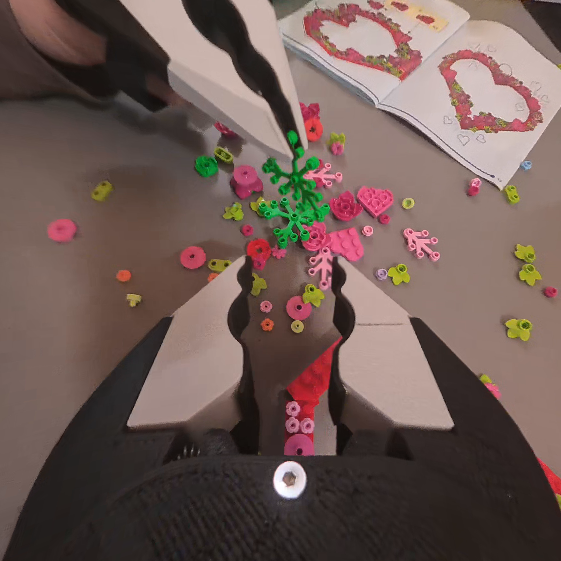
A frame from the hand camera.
(1) Measure the pink heart plate near (x=374, y=199) to the spot at (x=192, y=49), straight line.
Solution: 14.0 cm.
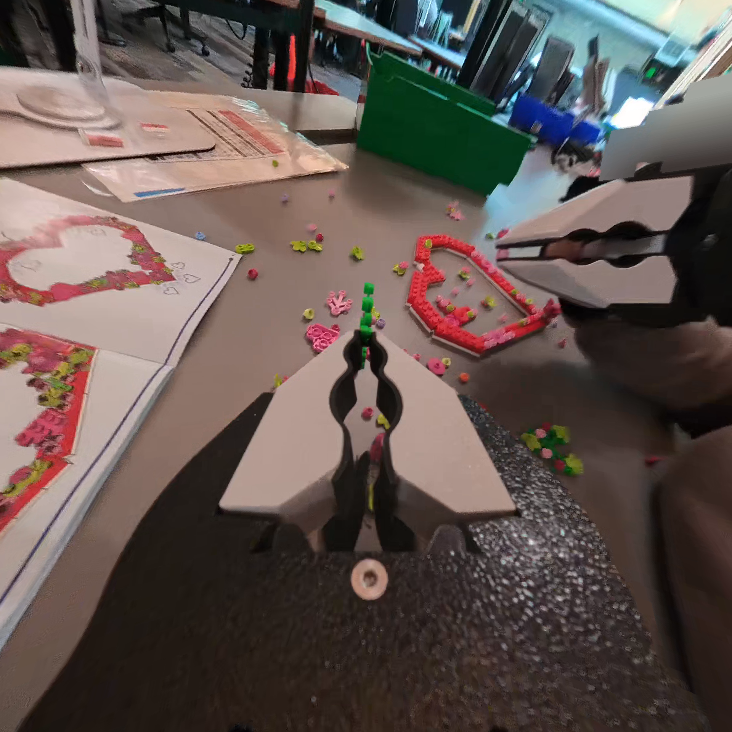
(2) Measure the bin near (x=431, y=130) to the stem near (x=366, y=313), straight line.
Solution: 50.9 cm.
